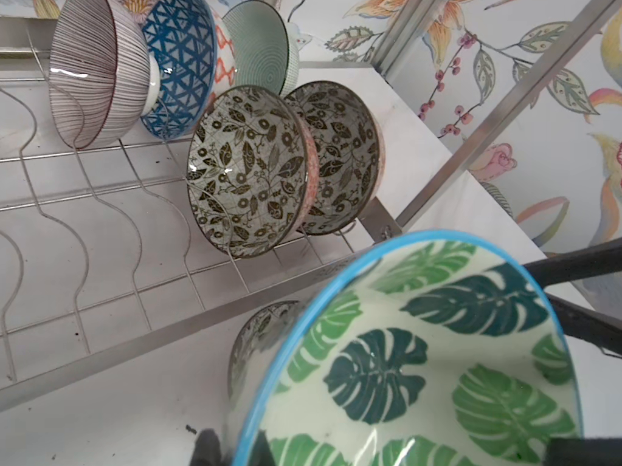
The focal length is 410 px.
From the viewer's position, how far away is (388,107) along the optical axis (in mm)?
660

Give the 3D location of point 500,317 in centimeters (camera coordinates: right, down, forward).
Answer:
(5.5, 2.4, 13.7)

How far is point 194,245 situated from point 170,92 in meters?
0.14

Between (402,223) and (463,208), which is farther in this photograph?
(463,208)

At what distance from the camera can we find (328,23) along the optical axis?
2.165 feet

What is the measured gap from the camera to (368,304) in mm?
142

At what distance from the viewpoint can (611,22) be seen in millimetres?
581

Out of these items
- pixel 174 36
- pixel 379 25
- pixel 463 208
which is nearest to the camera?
pixel 174 36

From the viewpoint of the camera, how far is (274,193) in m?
0.34

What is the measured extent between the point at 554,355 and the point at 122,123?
10.65 inches

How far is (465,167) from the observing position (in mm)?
334

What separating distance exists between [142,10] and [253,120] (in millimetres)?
255

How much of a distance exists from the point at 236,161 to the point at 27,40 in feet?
0.69

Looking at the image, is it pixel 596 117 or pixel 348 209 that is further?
pixel 596 117

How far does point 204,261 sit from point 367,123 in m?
0.17

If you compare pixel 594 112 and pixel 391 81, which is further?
pixel 391 81

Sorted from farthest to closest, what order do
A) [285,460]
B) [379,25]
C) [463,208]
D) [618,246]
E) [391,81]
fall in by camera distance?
[391,81] → [379,25] → [463,208] → [618,246] → [285,460]

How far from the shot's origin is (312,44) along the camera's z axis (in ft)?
2.21

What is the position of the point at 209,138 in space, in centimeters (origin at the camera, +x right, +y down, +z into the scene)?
(-8.4, -7.2, 32.3)

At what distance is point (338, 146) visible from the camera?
382mm

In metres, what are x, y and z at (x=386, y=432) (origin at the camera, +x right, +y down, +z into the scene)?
(0.026, 0.068, 0.159)

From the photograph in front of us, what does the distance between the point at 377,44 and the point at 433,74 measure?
109 mm

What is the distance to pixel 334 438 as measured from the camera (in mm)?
149
